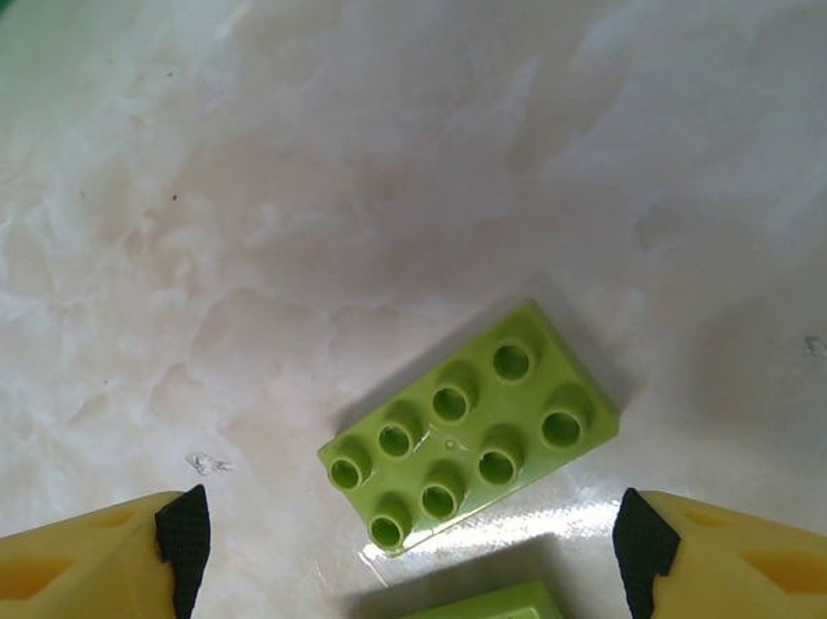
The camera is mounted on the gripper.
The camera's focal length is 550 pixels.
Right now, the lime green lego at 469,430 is 1.1 in from the gripper tips.
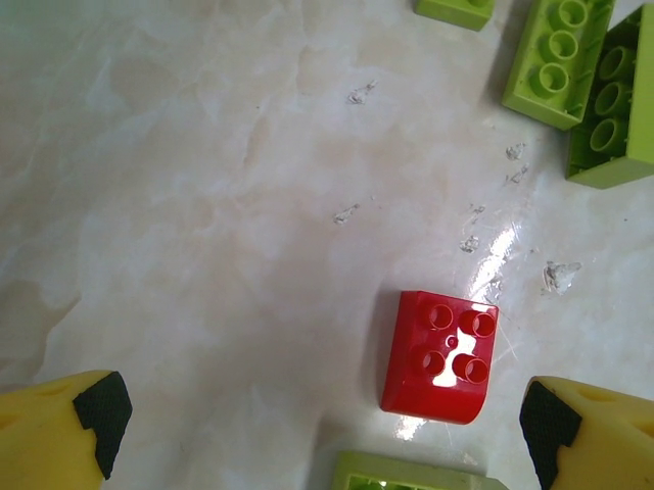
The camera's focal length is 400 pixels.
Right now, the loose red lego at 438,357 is 2.5 in from the gripper tips.
